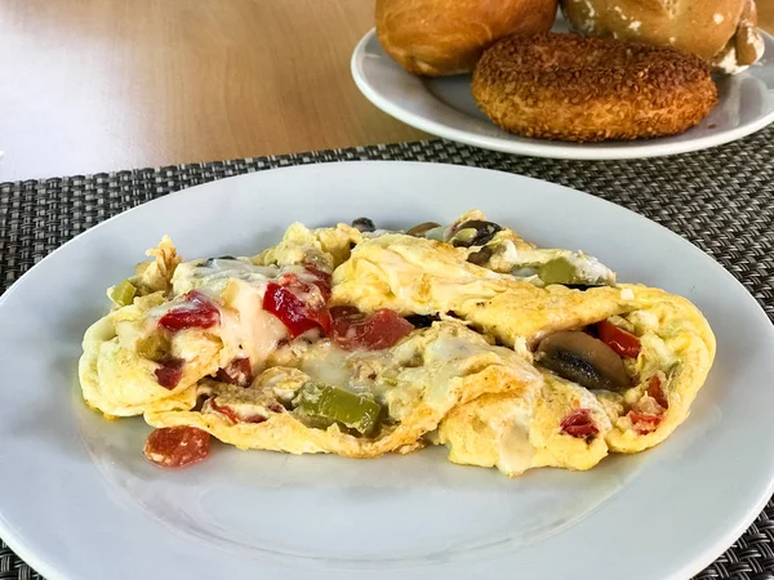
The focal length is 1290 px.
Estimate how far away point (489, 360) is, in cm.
38.1
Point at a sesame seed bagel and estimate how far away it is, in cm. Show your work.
Position in the image: (591, 88)
Endpoints: (472, 83), (715, 93)
Apparent span = √((715 − 472)² + (93 − 83)²) = 243 px
Real span ≈ 10.4 cm
Distance from the camera = focal length × real span / apparent span = 1290 × 10.4 / 243 = 55.2 cm
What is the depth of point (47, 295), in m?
0.427
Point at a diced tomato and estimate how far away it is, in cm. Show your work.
Position in the image: (368, 329)
Endpoints: (333, 328), (413, 329)
Apparent span = √((413 − 333)² + (329 − 328)²) = 80 px
Real span ≈ 2.5 cm
Distance from the camera = focal length × real span / apparent span = 1290 × 2.5 / 80 = 40.3 cm
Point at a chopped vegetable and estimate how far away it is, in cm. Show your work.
Position in the image: (338, 407)
Endpoints: (296, 395), (379, 418)
Apparent span = √((379 − 296)² + (418 − 395)²) = 86 px
Real span ≈ 2.6 cm
Distance from the camera = focal length × real span / apparent span = 1290 × 2.6 / 86 = 39.0 cm
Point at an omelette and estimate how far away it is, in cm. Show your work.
Position in the image: (399, 349)
Endpoints: (84, 344), (714, 355)
Apparent span = √((714 − 84)² + (355 − 344)²) = 630 px
Real span ≈ 19.3 cm
Distance from the camera = focal length × real span / apparent span = 1290 × 19.3 / 630 = 39.5 cm
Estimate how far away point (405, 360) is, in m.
0.398
